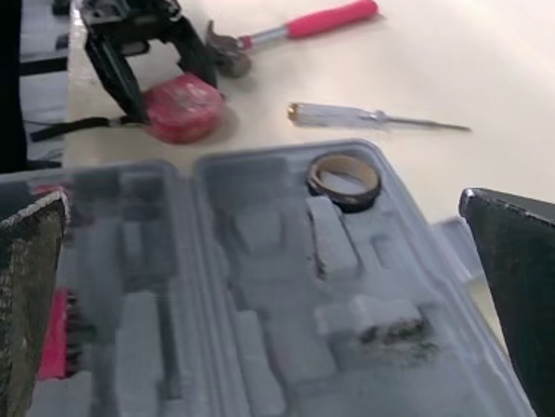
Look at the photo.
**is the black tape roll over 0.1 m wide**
no

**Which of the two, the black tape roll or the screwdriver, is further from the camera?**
screwdriver

